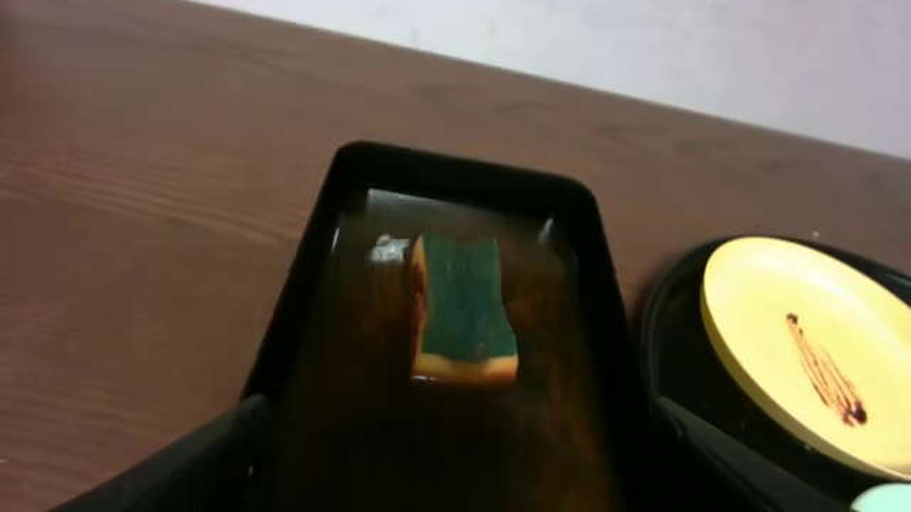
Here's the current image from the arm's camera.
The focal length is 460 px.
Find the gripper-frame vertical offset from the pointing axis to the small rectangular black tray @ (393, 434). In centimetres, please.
11 cm down.
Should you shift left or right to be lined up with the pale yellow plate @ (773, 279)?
Right.
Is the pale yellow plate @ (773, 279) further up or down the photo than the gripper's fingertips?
Up.
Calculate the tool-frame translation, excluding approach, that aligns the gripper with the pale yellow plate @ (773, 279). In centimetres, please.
25 cm right and 10 cm down.
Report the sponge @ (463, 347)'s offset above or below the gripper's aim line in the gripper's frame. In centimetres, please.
8 cm down.
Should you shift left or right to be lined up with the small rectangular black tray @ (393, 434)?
Left.
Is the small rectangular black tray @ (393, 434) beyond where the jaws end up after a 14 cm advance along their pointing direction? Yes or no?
No.
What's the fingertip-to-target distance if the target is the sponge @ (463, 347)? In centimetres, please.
Approximately 15 cm.
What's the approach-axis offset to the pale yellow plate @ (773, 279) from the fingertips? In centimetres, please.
Approximately 25 cm.
